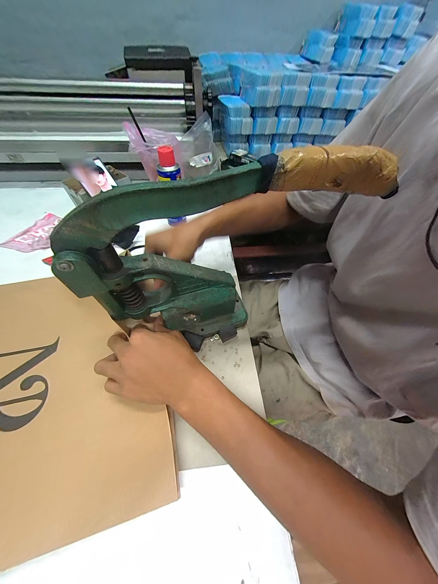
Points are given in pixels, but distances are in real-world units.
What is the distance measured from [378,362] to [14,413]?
47.2 centimetres

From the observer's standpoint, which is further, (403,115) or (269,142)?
(269,142)

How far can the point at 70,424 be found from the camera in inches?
9.21

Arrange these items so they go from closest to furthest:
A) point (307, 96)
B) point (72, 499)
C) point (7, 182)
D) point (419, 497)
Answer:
point (419, 497) → point (72, 499) → point (307, 96) → point (7, 182)

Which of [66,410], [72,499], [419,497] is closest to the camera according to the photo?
[419,497]

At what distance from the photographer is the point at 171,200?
0.512 feet

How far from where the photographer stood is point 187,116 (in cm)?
57.5

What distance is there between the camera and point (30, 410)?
23.9 centimetres

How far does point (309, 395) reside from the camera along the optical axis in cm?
36.0

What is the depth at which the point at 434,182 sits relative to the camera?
17.7cm

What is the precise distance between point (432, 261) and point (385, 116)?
0.593 feet

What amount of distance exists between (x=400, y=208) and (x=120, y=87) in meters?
0.725

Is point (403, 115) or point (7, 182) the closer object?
point (403, 115)

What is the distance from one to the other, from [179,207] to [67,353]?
0.937 feet

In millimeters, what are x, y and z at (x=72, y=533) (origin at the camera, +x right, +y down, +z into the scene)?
(-138, 227, 177)

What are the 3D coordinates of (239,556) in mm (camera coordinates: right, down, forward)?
(22, 281, 199)

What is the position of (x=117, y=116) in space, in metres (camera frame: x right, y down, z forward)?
(-0.307, -0.529, 0.567)

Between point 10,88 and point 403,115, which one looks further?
point 10,88

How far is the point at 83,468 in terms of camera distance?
20.6cm

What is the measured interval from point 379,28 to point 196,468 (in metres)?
1.302

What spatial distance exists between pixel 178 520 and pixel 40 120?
3.263 feet

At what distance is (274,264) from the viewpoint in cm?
121.7

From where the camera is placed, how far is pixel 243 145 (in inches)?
22.72
